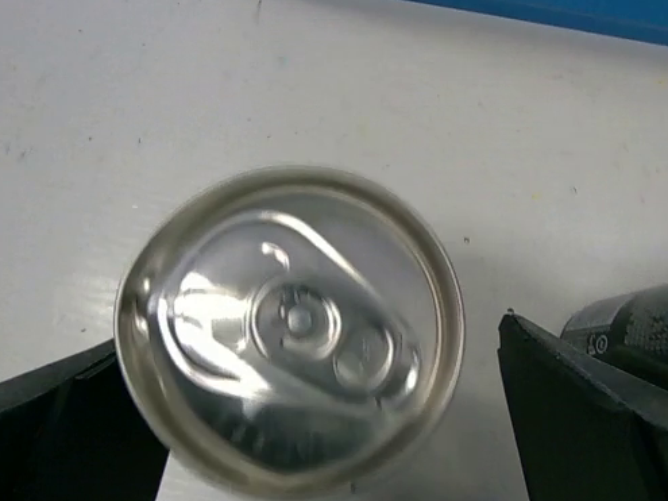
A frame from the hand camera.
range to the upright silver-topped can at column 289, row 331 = 9.5 cm
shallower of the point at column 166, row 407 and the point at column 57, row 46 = The point at column 166, row 407
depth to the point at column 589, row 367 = 9.8 cm
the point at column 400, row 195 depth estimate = 25.0 cm
